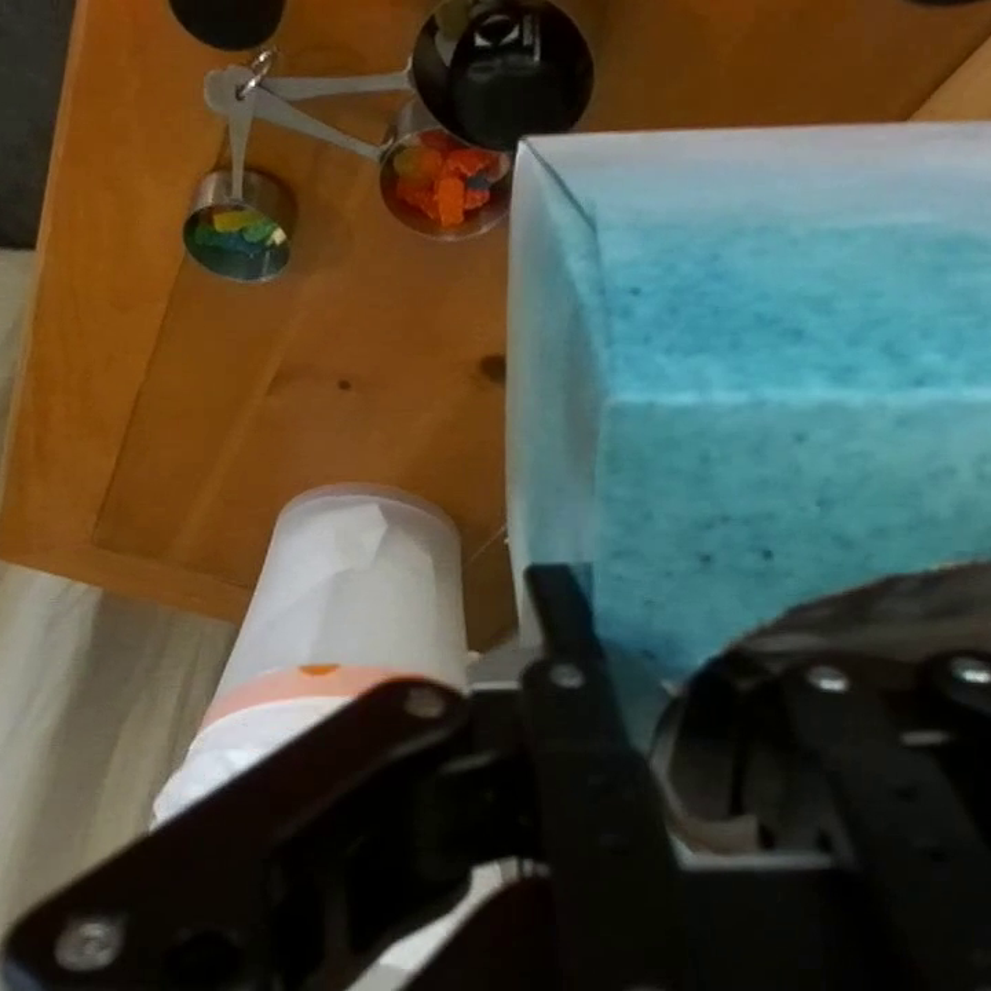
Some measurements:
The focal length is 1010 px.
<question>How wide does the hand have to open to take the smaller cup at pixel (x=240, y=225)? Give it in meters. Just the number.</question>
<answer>0.058</answer>
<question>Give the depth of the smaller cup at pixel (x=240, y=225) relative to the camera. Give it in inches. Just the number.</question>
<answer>22.4</answer>
